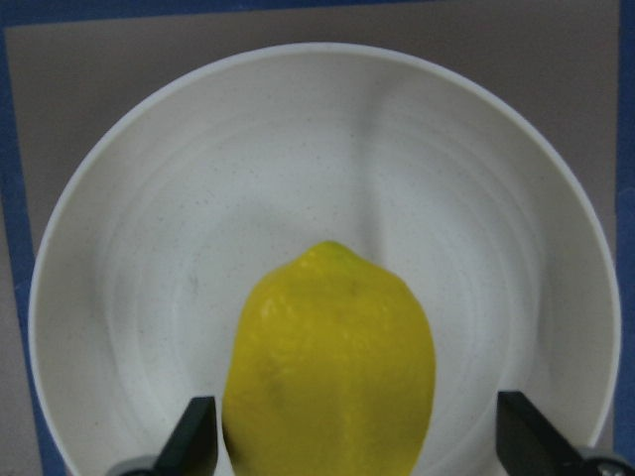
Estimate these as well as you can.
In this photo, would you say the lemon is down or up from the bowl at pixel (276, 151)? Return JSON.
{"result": "down"}
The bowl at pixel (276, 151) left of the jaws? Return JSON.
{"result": true}
